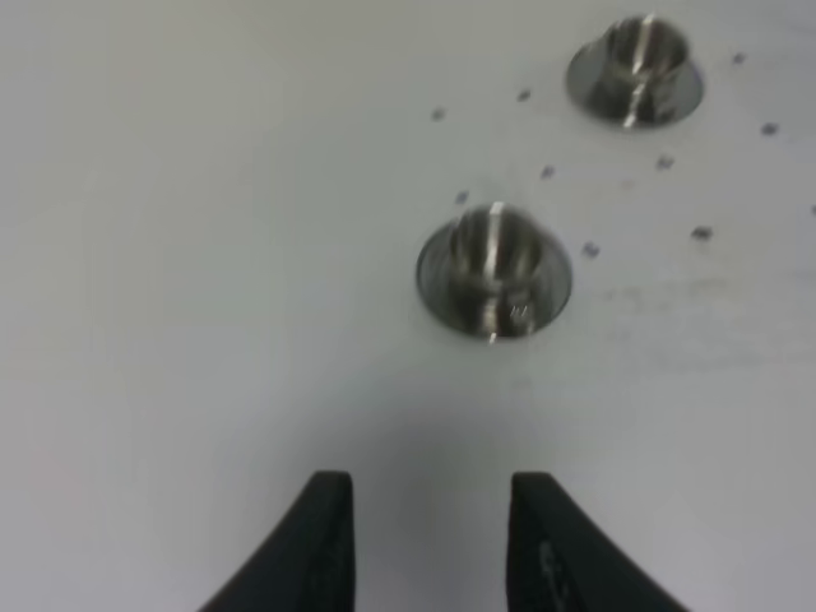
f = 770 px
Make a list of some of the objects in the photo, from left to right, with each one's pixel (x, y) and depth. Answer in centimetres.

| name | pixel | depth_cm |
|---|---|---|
| shiny metal cup | [491, 273] | 47.7 |
| shiny metal cup | [641, 73] | 55.8 |

